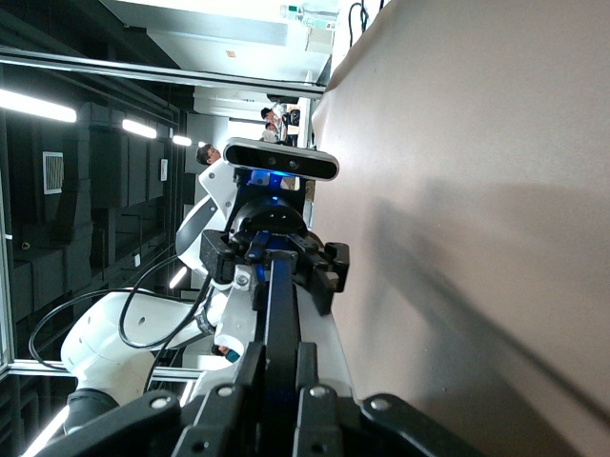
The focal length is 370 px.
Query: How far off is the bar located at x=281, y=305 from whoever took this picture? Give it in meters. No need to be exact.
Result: About 0.19 meters.
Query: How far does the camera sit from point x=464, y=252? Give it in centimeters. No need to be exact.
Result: About 31 centimeters.
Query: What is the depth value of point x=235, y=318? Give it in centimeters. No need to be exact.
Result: About 24 centimeters.
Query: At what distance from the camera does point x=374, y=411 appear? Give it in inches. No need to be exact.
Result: About 4 inches.
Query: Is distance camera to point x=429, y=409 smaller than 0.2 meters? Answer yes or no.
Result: No.
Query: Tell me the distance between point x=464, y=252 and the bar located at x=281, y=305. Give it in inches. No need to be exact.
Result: About 7 inches.
